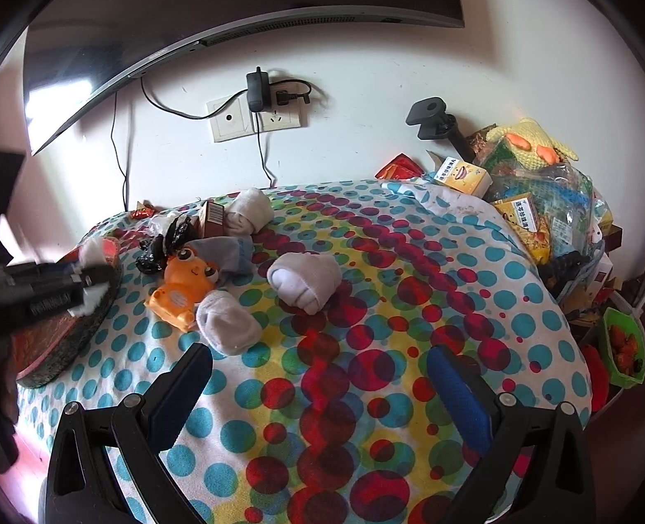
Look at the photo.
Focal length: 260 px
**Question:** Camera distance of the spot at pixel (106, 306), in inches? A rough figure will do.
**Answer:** 9 inches

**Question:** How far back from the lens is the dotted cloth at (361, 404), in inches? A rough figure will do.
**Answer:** 6 inches

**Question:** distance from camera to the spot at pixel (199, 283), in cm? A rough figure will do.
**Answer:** 21 centimetres

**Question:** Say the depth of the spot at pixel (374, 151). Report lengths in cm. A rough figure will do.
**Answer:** 45 centimetres

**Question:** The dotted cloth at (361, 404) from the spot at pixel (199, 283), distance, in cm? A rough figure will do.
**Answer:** 17 centimetres

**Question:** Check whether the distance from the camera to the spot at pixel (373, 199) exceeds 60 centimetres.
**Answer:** no

